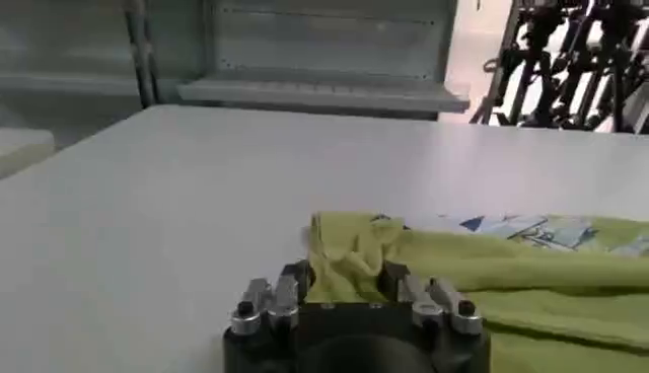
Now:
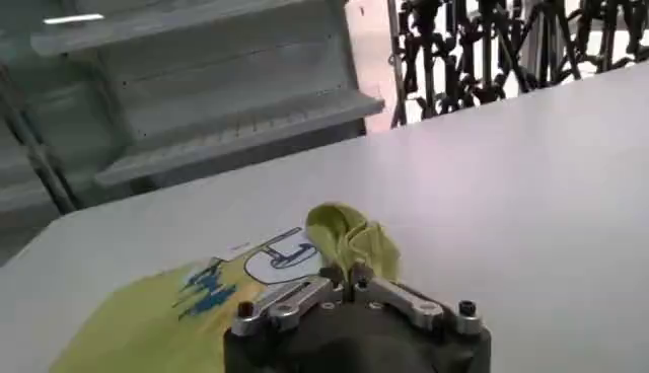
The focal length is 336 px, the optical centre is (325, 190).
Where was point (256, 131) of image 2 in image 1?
[333, 92]
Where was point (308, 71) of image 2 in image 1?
[400, 52]
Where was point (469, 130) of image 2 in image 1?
[563, 149]
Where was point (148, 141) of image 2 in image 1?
[230, 72]
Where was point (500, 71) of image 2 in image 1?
[597, 113]
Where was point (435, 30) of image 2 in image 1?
[545, 48]
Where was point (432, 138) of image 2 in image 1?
[523, 145]
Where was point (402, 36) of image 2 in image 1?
[507, 45]
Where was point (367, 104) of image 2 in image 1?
[450, 101]
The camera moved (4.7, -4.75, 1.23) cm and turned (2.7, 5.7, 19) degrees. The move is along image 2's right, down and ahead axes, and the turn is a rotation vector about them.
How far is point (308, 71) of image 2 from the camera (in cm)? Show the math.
Match in image 1: (400, 52)
Lens distortion: small
With the camera's turn undone = (400, 52) rotated by (-2.7, -5.7, -19) degrees = (320, 60)
Shift in x = 320 - 308 = 12 px
Pixels from centre = 320 - 325 = -5 px
Depth = (focal length * move right - pixels from centre * move ahead) / shift = (336 * 4.7 - (-5) * 1.23) / 12 = (1579.2 - (-6.15)) / 12 = 1585.35 / 12 = 132.1 cm
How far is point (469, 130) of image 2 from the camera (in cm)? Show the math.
Match in image 1: (563, 149)
Lens distortion: small
With the camera's turn undone = (563, 149) rotated by (-2.7, -5.7, -19) degrees = (493, 102)
Shift in y = 102 - 130 = -28 px
Pixels from centre = 102 - 190 = -88 px
Depth = (focal length * move down - pixels from centre * move ahead) / shift = (336 * (-4.75) - (-88) * 1.23) / (-28) = (-1596 - (-108.24)) / (-28) = -1487.76 / (-28) = 53.1 cm
